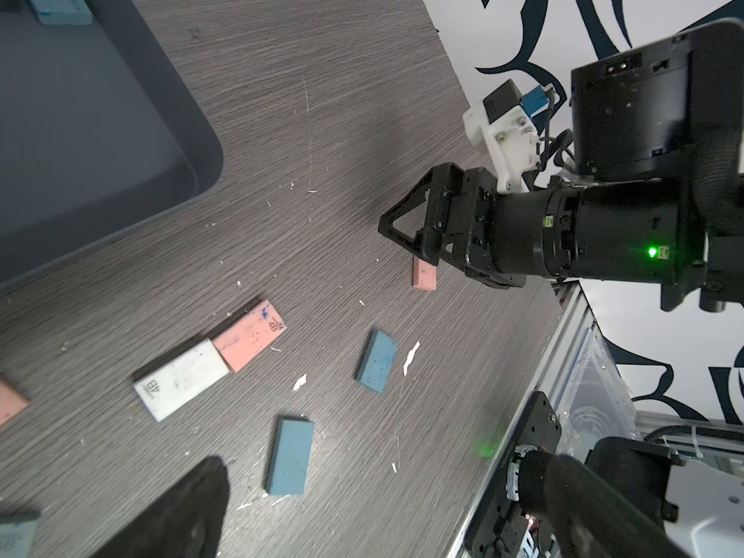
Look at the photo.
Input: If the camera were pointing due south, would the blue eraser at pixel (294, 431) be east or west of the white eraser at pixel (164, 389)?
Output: west
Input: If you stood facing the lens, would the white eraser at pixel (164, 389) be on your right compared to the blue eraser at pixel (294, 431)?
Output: yes
